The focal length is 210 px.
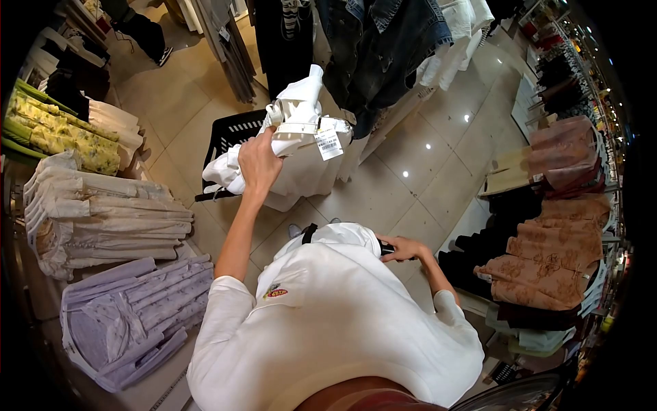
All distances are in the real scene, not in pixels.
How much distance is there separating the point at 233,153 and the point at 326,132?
19.7cm

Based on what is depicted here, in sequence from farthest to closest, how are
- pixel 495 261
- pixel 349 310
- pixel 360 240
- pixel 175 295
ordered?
1. pixel 175 295
2. pixel 495 261
3. pixel 360 240
4. pixel 349 310

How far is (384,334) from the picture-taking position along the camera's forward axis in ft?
0.638

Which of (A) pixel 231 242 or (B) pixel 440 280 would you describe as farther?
(B) pixel 440 280

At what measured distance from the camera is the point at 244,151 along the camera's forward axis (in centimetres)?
38.2

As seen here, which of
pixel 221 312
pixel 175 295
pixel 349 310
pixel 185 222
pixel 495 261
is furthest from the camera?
pixel 185 222

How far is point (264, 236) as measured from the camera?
1.362m

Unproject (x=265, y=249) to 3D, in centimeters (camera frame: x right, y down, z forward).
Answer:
(-35.6, 38.6, 137.8)

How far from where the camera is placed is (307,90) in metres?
0.417

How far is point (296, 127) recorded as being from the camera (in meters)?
0.364

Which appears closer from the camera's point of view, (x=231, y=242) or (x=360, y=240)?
(x=231, y=242)

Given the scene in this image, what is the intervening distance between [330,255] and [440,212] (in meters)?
1.419

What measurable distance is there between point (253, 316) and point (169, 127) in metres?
1.845

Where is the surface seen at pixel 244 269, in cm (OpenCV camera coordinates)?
(-15.0, 15.6, 39.1)

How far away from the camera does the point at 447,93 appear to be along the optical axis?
1467 millimetres

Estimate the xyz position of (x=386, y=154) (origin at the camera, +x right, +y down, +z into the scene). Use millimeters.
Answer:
(502, -284, 1475)

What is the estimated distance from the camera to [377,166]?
1.474 m

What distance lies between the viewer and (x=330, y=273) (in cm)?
34.4

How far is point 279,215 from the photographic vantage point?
1368 millimetres

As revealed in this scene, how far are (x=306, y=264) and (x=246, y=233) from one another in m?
0.129

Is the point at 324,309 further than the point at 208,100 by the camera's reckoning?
No

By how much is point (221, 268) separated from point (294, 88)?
1.358 feet

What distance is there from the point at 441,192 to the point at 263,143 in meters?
1.530
